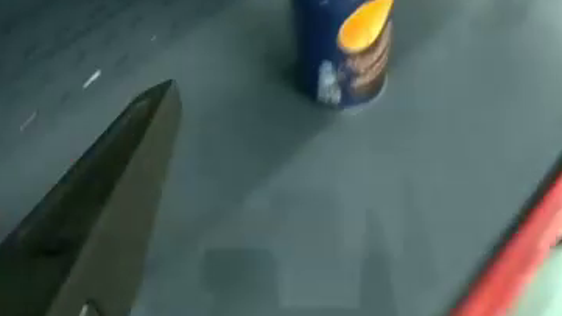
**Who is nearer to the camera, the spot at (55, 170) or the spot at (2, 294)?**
The spot at (2, 294)

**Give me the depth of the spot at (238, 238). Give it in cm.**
32.9cm

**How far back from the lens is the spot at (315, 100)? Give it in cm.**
37.2cm

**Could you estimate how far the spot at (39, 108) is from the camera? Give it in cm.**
37.9cm

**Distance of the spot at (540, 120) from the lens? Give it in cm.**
34.7cm

